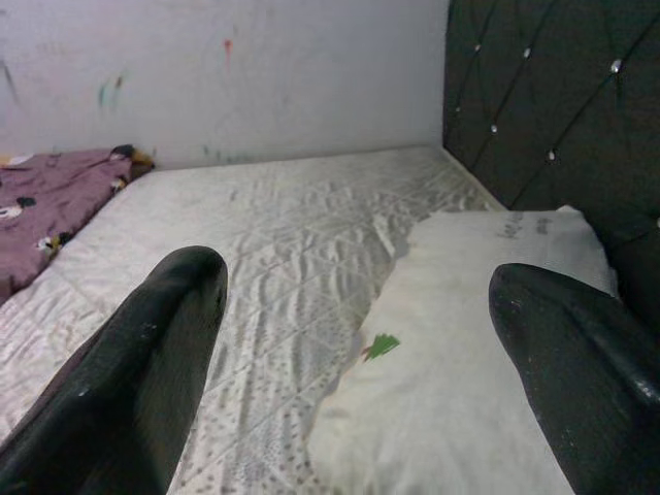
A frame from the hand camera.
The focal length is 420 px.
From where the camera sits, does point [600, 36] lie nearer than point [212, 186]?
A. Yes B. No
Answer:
A
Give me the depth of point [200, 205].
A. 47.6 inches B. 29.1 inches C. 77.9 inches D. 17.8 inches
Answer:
A
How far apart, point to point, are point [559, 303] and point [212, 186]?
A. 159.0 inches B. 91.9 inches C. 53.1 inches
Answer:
C
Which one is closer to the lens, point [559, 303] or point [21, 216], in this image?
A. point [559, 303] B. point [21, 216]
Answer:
A
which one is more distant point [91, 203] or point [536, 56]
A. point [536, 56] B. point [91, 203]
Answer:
B
